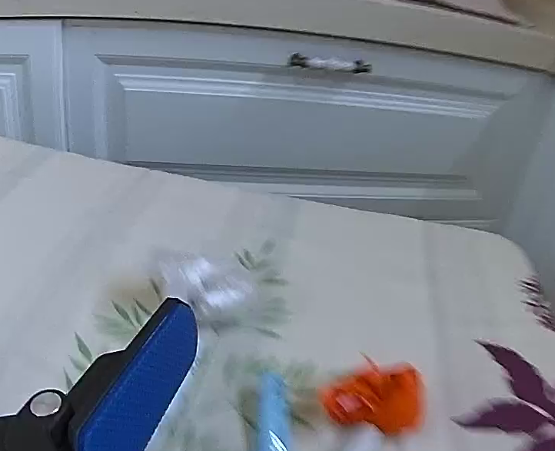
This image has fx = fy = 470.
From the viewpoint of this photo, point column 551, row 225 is 0.73 meters away.
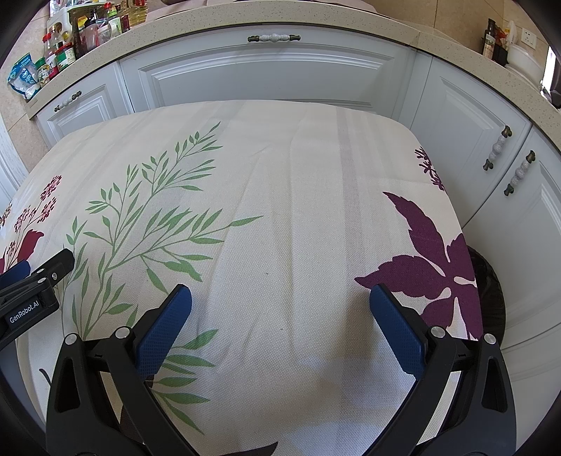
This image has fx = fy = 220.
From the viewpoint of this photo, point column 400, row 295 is 0.11 meters away.
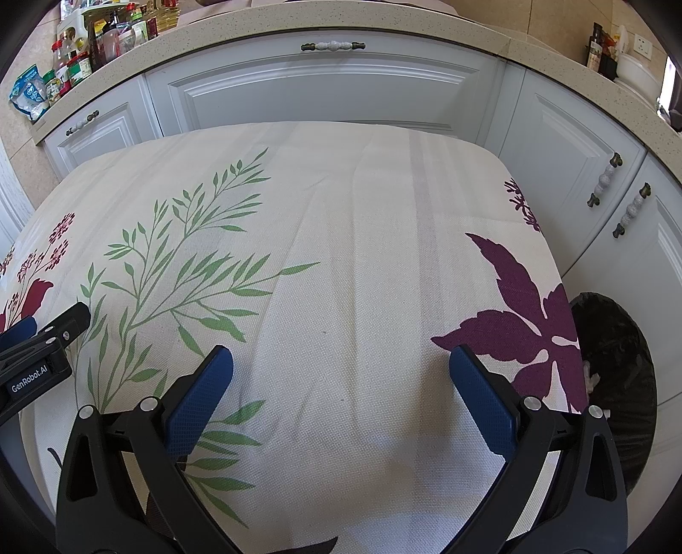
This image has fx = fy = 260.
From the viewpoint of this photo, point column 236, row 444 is 0.09 meters away.
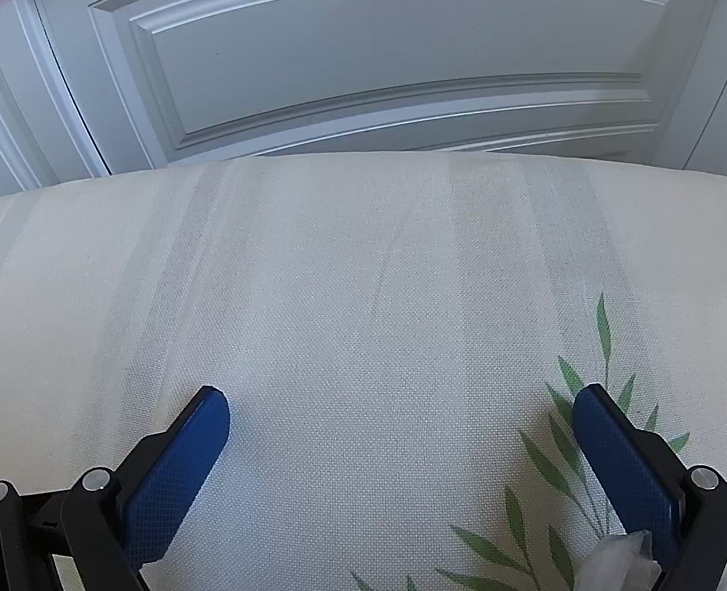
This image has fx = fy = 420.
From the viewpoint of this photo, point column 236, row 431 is 0.11 meters away.
